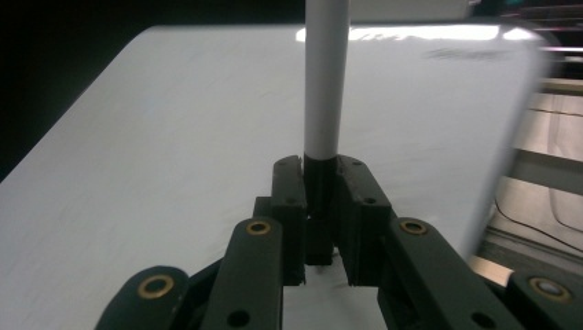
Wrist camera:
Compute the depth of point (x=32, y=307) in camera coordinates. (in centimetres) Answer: 17.6
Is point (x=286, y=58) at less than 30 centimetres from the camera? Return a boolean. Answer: true
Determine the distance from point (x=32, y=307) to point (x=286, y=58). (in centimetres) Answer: 21.6
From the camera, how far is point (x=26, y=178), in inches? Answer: 11.2
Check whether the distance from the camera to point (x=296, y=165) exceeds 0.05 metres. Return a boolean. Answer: true
